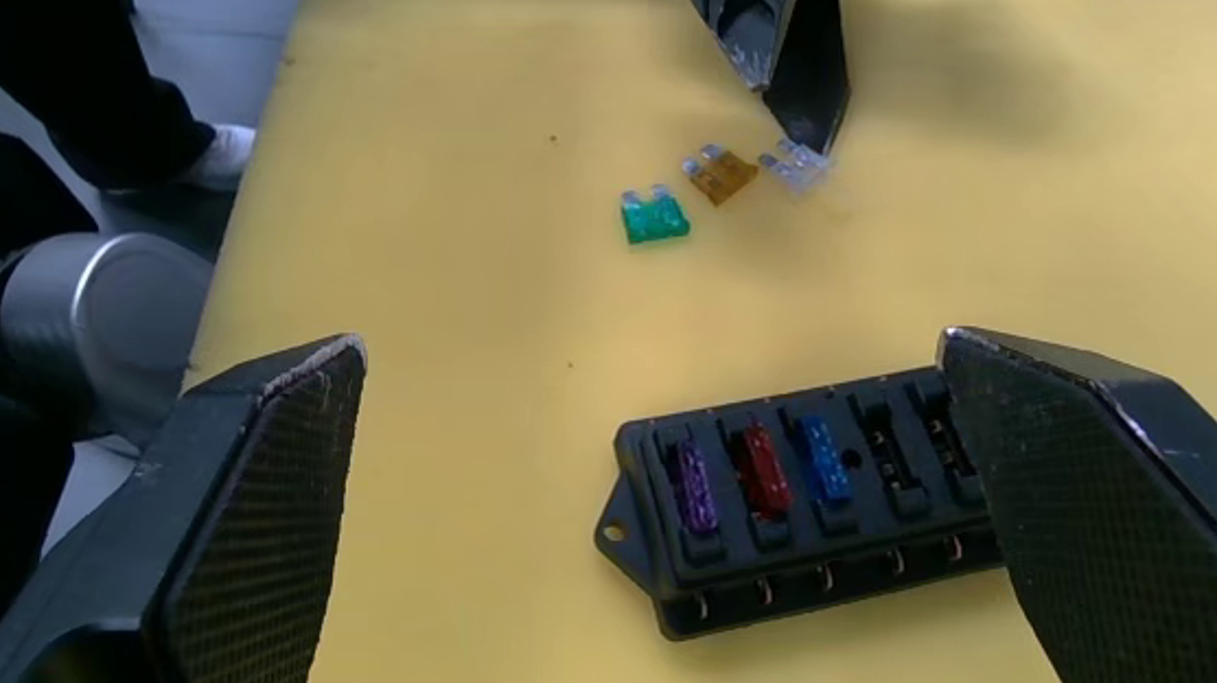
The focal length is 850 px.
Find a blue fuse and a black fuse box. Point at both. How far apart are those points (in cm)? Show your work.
Blue fuse: pixel (832, 484), depth ≈ 17.9 cm
Black fuse box: pixel (760, 508), depth ≈ 17.9 cm
Offset in the image plane ≈ 1.6 cm
Depth offset = 17.9 - 17.9 = 0.0 cm
Total distance = √(offset in the image plane² + depth offset²) = √(1.6² + 0.0²) = 1.6 cm
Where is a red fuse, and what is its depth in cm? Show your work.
Pixel: (756, 458)
Edges: (746, 430), (776, 520)
Span in the image = √((776 - 746)² + (520 - 430)²) = 95 px
Actual span ≈ 2.0 cm
Depth = focal length × actual span / span in the image = 850 × 2.0 / 95 = 17.9 cm
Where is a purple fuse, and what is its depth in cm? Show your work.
Pixel: (692, 480)
Edges: (682, 444), (704, 535)
Span in the image = √((704 - 682)² + (535 - 444)²) = 94 px
Actual span ≈ 2.0 cm
Depth = focal length × actual span / span in the image = 850 × 2.0 / 94 = 18.1 cm
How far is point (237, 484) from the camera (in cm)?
6.6
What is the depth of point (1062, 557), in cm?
7.9
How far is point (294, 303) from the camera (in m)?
0.235
